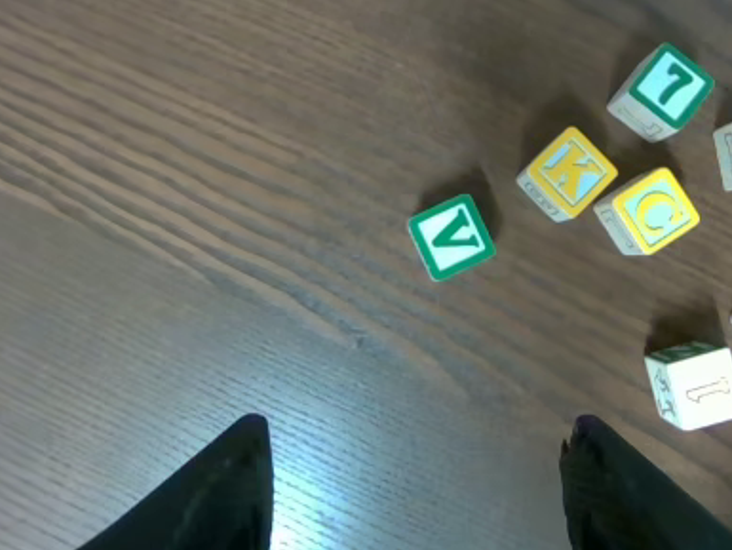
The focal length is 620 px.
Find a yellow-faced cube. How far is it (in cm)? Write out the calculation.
Pixel: (567, 176)
Opposite edges: (539, 204), (594, 149)
Apparent span = √((594 - 539)² + (204 - 149)²) = 78 px
Actual span ≈ 3.4 cm
Depth = focal length × actual span / apparent span = 620 × 3.4 / 78 = 27.0 cm
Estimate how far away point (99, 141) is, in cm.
30.2
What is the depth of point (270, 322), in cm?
29.8
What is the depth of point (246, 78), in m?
0.304
